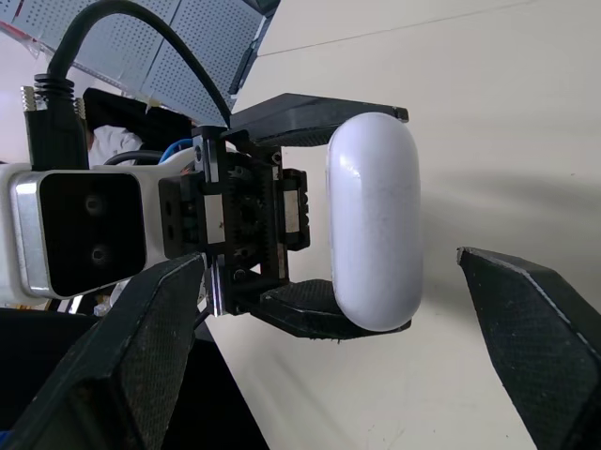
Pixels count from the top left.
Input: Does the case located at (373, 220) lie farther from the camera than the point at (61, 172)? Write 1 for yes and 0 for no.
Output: 0
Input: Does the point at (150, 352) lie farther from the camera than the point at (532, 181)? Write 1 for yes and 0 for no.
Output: 0
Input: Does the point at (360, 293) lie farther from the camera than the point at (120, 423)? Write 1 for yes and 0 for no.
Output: 1
